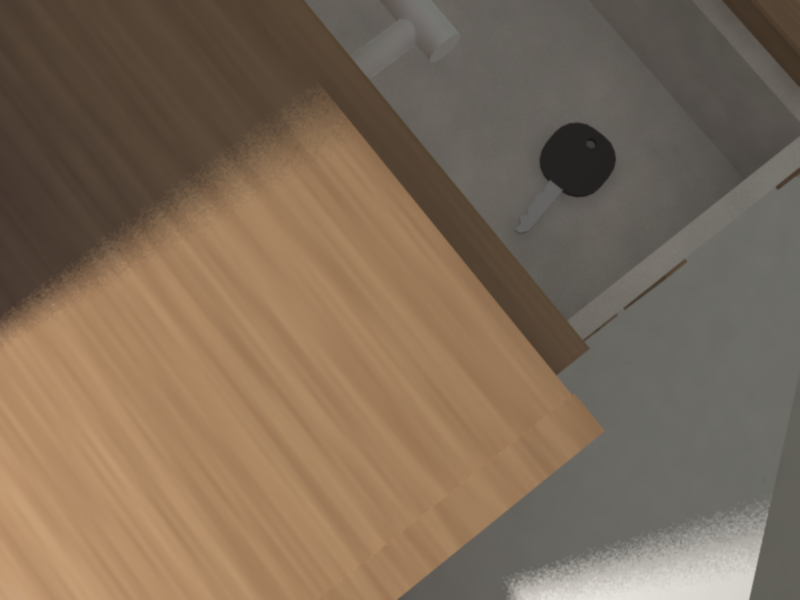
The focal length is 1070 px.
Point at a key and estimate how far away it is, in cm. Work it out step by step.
Position in the image: (570, 168)
Opposite edges: (521, 233), (598, 131)
Apparent span = √((598 - 521)² + (233 - 131)²) = 128 px
Real span ≈ 5.1 cm
Distance = focal length · real span / apparent span = 1070 · 5.1 / 128 = 42.6 cm
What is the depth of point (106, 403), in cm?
22.2
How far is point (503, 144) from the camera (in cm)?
42.0
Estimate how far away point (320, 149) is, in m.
0.231
